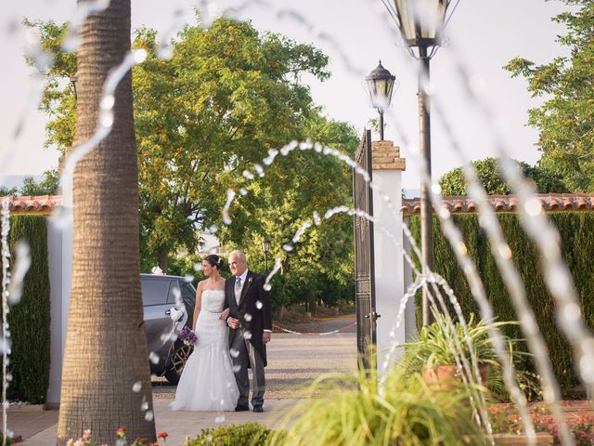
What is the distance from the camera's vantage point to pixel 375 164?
40.9ft

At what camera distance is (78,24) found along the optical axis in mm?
7281

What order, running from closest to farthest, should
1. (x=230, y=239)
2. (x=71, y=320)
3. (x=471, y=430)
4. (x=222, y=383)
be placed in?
(x=471, y=430) → (x=71, y=320) → (x=222, y=383) → (x=230, y=239)

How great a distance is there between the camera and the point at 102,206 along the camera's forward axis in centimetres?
707

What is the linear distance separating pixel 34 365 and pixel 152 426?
5.45 metres

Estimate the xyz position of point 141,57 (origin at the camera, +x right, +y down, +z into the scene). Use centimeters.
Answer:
(-386, -412, 2341)

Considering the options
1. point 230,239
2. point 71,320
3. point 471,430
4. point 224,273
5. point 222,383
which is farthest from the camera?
point 224,273

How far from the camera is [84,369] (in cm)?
708

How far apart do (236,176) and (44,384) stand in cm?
1432

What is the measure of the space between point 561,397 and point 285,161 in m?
15.6

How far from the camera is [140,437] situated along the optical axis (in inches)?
278

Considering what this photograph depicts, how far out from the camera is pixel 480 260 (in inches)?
495

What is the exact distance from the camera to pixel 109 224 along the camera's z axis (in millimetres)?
7062

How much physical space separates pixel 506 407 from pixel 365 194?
4632mm

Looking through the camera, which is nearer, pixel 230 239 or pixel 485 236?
pixel 485 236

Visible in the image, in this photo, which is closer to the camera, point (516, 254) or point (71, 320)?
point (71, 320)

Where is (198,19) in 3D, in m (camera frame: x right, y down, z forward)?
(-3.04, -6.24, 28.97)

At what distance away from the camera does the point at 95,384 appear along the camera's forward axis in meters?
7.07

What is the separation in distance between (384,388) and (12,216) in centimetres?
916

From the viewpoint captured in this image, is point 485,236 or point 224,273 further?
point 224,273

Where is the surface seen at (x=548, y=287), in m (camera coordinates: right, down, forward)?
(3.29, 0.84, 12.34)

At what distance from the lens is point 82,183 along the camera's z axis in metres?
7.15

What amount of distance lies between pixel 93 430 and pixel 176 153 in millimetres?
19229
